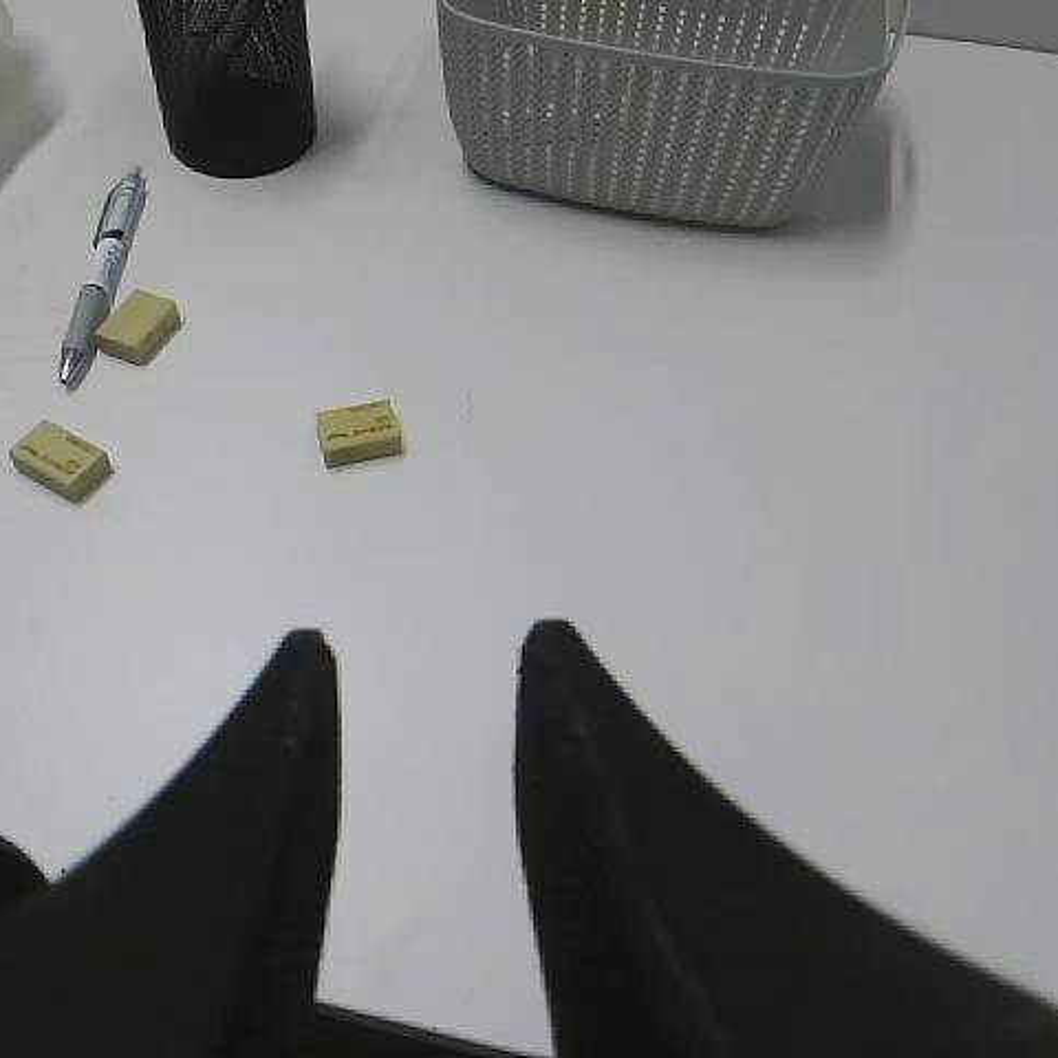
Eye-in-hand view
### Quick question, how long is the small yellow-tan rectangular eraser at pixel (54, 457), in inches?
1.3 inches

### width of the small yellow-tan rectangular eraser at pixel (54, 457), in inches?
0.9 inches

### Find the depth of the pen holder. (Unit: inches)
19.5 inches

### How far does the camera sit from the basket, in inches?
18.1 inches

